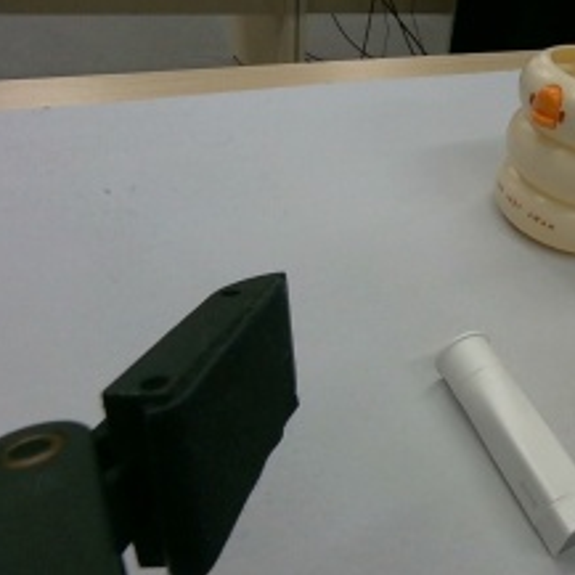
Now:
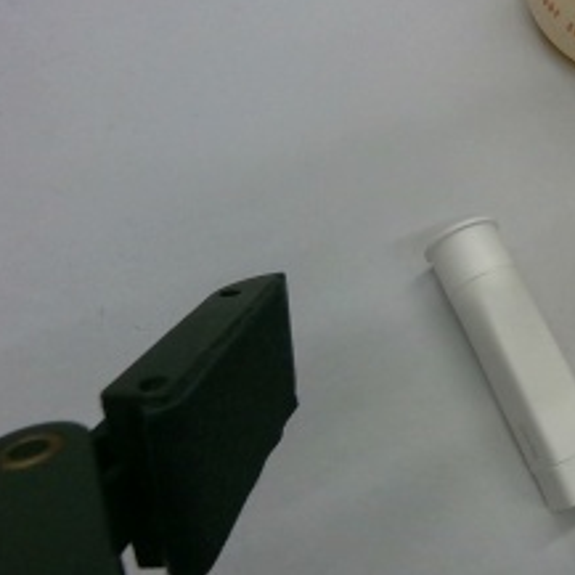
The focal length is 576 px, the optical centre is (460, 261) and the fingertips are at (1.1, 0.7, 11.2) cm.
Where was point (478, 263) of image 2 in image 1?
[476, 362]
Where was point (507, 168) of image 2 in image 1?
[493, 310]
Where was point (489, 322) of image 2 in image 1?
[488, 402]
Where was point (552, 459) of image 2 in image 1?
[547, 499]
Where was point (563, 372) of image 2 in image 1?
[549, 435]
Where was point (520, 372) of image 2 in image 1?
[516, 436]
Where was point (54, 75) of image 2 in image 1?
[155, 256]
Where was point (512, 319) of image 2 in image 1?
[506, 399]
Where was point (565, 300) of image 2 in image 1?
[548, 401]
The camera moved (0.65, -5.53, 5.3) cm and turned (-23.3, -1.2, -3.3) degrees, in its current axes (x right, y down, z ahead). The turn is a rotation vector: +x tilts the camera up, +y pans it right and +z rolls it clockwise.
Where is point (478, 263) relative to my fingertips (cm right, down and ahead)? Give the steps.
Match in image 1: (476, 362)
Lens distortion: small
Without the rotation = (476, 362) rotated by (23.3, 1.2, 3.3) degrees = (489, 126)
Disparity in y = 126 - 263 = -137 px
Pixels from centre = 126 - 261 = -135 px
Depth = (focal length × move down - pixels from centre × move ahead) / disparity = (576 × (-5.53) - (-135) × 5.3) / (-137) = (-3185.28 - (-715.5)) / (-137) = -2469.78 / (-137) = 18.0 cm
Right of the camera = (x - centre x) × depth / focal length = (478 - 460) × 18.0 / 576 = 0.6 cm
Down from the camera = (y - centre y) × depth / focal length = (263 - 261) × 18.0 / 576 = 0.1 cm
From the fingertips = (right, down, depth) - fingertips = (0.6, 0.1, 18.0) - (1.1, 0.7, 11.2) = (-0.5, -0.6, 6.8) cm
Between the fingers? no
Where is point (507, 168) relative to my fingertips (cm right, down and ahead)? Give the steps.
Match in image 1: (493, 310)
Lens distortion: small
Without the rotation = (493, 310) rotated by (23.3, 1.2, 3.3) degrees = (511, 71)
Disparity in y = 71 - 168 = -97 px
Pixels from centre = 71 - 261 = -190 px
Depth = (focal length × move down - pixels from centre × move ahead) / disparity = (576 × (-5.53) - (-190) × 5.3) / (-97) = (-3185.28 - (-1007)) / (-97) = -2178.28 / (-97) = 22.5 cm
Right of the camera = (x - centre x) × depth / focal length = (507 - 460) × 22.5 / 576 = 1.8 cm
Down from the camera = (y - centre y) × depth / focal length = (168 - 261) × 22.5 / 576 = -3.6 cm
From the fingertips = (right, down, depth) - fingertips = (1.8, -3.6, 22.5) - (1.1, 0.7, 11.2) = (0.7, -4.3, 11.3) cm
Between the fingers? no
